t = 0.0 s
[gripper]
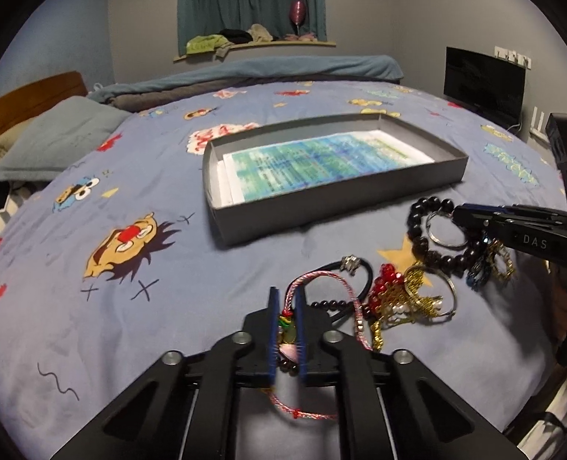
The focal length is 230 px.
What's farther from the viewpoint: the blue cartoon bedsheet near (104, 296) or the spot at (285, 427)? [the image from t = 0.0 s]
The blue cartoon bedsheet near (104, 296)
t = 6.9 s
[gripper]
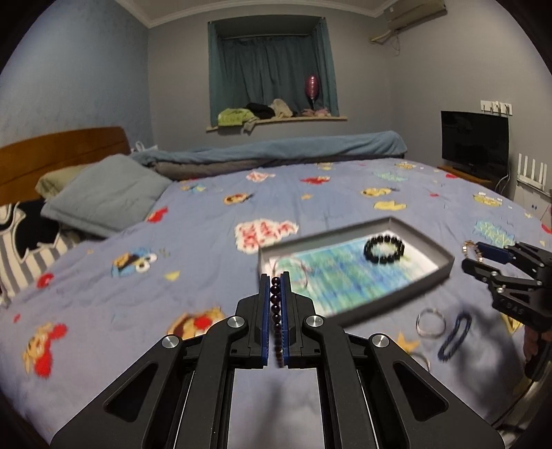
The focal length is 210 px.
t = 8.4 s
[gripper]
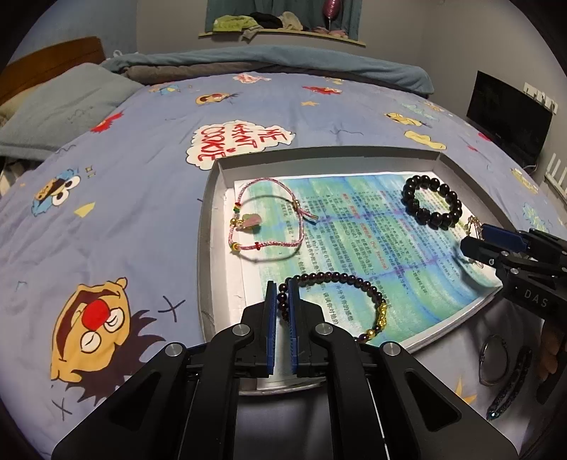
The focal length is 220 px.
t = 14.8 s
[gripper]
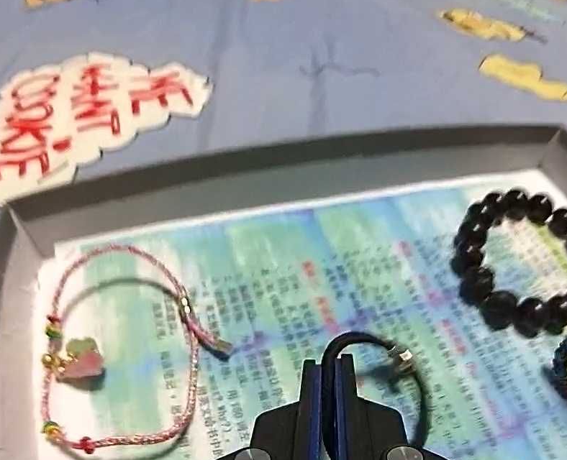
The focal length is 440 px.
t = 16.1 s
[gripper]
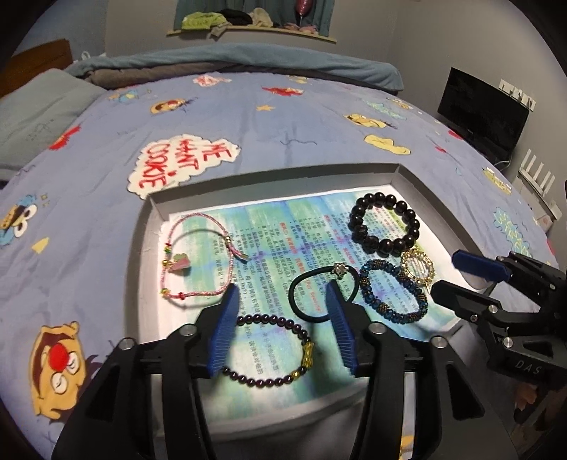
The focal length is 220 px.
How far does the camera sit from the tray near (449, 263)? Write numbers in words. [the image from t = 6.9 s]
Ten inches
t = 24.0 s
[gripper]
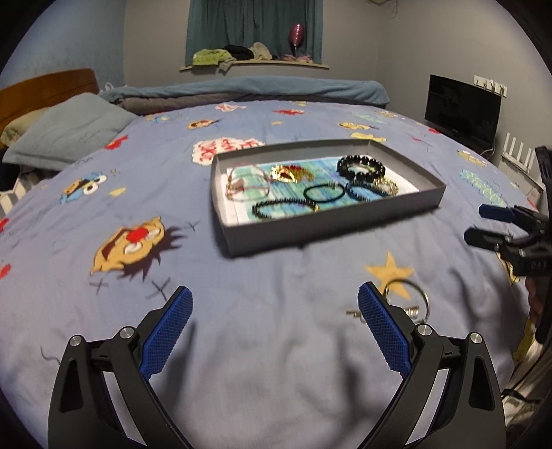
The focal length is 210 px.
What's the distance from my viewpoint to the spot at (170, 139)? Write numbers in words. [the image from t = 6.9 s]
Eighty-one inches
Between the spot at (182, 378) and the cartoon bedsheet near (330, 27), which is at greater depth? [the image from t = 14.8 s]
The cartoon bedsheet near (330, 27)
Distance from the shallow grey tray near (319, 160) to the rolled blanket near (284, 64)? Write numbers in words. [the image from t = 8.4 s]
Thirty-seven inches
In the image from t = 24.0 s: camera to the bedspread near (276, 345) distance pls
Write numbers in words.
Five inches
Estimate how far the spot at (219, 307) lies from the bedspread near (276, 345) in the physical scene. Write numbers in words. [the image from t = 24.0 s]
Two inches
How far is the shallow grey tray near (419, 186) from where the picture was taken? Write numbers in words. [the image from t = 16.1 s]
Nine inches
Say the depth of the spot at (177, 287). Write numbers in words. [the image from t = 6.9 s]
Thirteen inches
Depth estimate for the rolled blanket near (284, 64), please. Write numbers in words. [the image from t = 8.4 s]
Thirty-two inches
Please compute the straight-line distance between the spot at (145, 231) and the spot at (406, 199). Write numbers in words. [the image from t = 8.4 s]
Ten inches
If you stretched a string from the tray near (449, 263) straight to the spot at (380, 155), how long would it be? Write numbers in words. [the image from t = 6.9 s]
Forty-six inches
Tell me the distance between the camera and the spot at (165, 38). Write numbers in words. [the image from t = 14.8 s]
Thirteen inches
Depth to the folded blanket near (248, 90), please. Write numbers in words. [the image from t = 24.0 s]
Thirty-nine inches
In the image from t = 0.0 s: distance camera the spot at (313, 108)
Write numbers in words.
Twenty inches
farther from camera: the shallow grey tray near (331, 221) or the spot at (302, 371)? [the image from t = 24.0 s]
The shallow grey tray near (331, 221)
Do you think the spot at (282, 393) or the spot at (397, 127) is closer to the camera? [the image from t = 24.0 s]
The spot at (282, 393)
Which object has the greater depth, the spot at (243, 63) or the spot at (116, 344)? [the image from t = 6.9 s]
The spot at (243, 63)
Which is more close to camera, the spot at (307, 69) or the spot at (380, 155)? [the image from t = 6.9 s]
The spot at (380, 155)
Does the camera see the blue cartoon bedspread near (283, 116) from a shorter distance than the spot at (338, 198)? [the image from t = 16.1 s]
No
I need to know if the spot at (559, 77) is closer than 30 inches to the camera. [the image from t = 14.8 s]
Yes
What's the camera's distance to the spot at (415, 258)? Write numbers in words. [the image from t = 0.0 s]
Six inches
